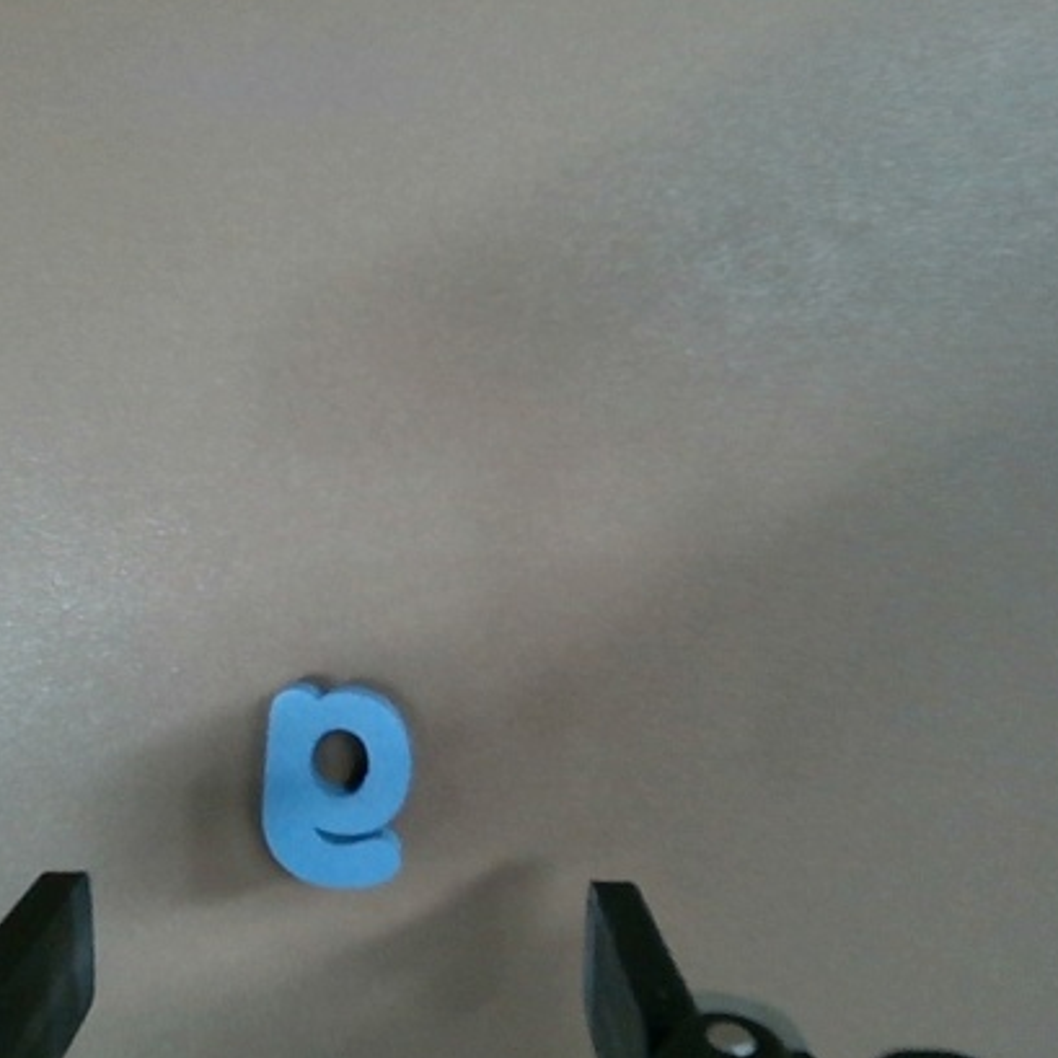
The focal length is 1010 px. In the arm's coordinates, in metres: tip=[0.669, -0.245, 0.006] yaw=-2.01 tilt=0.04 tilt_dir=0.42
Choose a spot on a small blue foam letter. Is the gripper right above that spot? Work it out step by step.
Small blue foam letter: pixel (327, 829)
Spot straight below the gripper: (344, 913)
Offset right in the image ≈ -0.001 m
Offset up in the image ≈ 0.018 m
Image right, in the arm's axes = (cos(yaw), sin(yaw)) = (cos(-2.01), sin(-2.01)) = (-0.425, -0.905)
Image up, in the arm's axes = (-sin(yaw), cos(yaw)) = (0.905, -0.425)
Move = offset right · image right + offset up · image up = -0.001 · (-0.425, -0.905) + 0.018 · (0.905, -0.425) = (0.017, -0.007) m
Target = tip + move = (0.669, -0.245) + (0.017, -0.007) = (0.686, -0.252) m
Length of the move = √(0.017² + (-0.007)²) = 0.018 m
Lined up (within 0.02 m)? 0.018 < 0.02, so yes
